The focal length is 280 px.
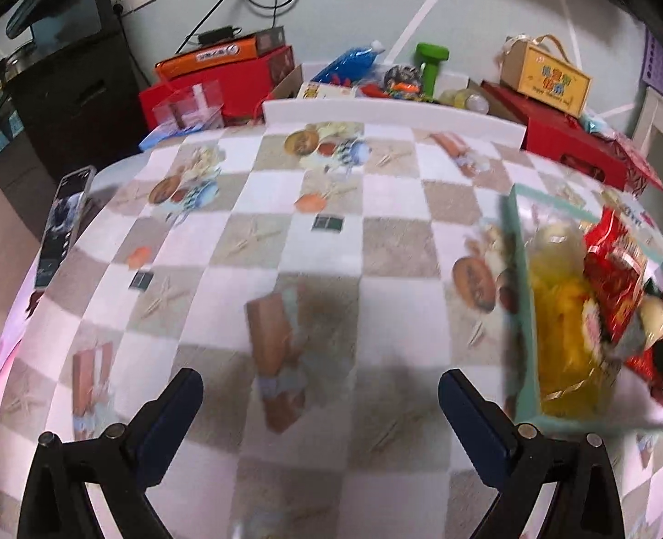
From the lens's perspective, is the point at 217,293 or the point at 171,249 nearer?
the point at 217,293

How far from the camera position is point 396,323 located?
182mm

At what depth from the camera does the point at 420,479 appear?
0.121 meters

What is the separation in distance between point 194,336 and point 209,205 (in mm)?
145

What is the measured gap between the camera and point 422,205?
10.01 inches

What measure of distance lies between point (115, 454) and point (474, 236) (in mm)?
274

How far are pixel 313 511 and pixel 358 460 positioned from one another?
0.040m

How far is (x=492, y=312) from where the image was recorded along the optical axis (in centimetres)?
18.4

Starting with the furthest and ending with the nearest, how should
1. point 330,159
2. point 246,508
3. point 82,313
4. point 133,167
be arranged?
point 133,167
point 330,159
point 82,313
point 246,508

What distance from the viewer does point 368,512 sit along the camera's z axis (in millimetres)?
111

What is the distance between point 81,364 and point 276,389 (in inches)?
7.12

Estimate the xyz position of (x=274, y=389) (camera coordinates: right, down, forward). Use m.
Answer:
(-0.034, 0.072, 0.157)

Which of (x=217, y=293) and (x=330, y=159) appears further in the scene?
(x=330, y=159)

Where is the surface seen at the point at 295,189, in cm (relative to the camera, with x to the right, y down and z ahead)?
(-3.4, -7.9, 27.1)

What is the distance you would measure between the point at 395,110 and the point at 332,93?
0.157 metres

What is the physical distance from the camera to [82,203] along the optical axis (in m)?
0.237

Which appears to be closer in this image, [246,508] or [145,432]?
[145,432]

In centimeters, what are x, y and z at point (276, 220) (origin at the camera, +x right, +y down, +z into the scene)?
(-4.9, -4.4, 24.5)

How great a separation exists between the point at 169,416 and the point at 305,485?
0.097 metres

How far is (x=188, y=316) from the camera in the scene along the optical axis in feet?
0.617

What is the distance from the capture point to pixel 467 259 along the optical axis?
21.4cm

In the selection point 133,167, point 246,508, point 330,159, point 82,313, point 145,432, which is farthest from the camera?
point 133,167

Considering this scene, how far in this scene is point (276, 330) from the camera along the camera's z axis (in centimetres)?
18.1
